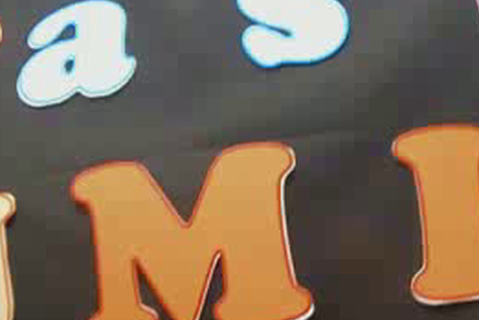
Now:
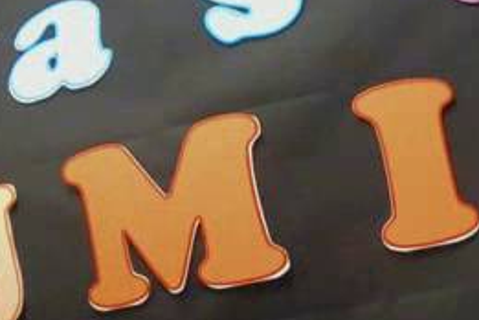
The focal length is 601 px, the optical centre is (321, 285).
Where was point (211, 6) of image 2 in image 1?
[250, 24]
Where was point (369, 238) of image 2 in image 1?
[398, 287]
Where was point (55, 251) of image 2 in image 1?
[54, 271]
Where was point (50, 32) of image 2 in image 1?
[69, 32]
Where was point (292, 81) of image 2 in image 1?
[330, 114]
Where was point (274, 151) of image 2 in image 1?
[306, 187]
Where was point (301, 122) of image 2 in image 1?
[337, 158]
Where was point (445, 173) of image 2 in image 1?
out of view
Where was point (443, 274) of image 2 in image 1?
out of view
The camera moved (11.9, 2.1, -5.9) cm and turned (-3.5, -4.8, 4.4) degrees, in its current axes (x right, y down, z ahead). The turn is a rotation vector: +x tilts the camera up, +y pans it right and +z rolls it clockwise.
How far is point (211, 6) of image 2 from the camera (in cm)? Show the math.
Same point in image 1: (250, 24)
Lens distortion: too large to triangulate
Depth: about 101.6 cm
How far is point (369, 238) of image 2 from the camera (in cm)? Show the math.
Same point in image 1: (398, 287)
Lens distortion: too large to triangulate
Depth: about 100.4 cm
